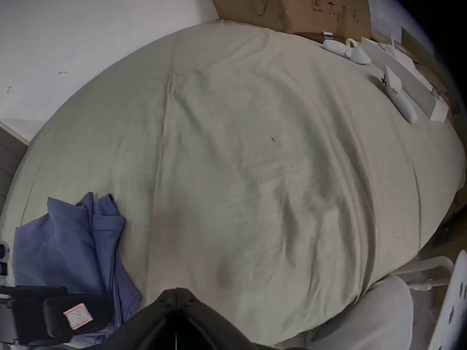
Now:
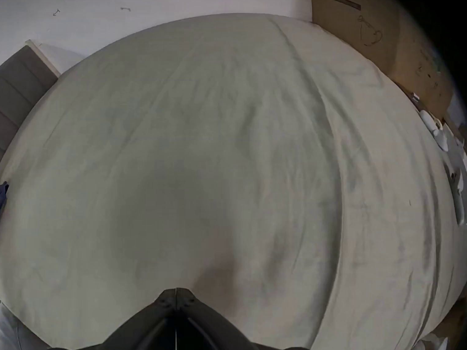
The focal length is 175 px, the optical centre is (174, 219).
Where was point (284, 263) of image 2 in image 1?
[126, 235]
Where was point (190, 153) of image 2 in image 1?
[88, 191]
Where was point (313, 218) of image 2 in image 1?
[143, 202]
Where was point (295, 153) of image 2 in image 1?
[137, 165]
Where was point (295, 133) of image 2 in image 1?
[141, 150]
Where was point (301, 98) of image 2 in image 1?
[154, 118]
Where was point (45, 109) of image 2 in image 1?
[22, 178]
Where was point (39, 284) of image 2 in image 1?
hidden
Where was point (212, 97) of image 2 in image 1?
[102, 148]
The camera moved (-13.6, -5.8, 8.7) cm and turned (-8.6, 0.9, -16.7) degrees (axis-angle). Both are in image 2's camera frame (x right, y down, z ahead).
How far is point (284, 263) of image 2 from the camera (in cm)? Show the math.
In image 1: (126, 235)
Lens distortion: too large to triangulate
Estimated depth ≈ 10.7 cm
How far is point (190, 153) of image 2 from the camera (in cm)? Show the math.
In image 1: (88, 191)
Lens distortion: too large to triangulate
Estimated depth ≈ 16.1 cm
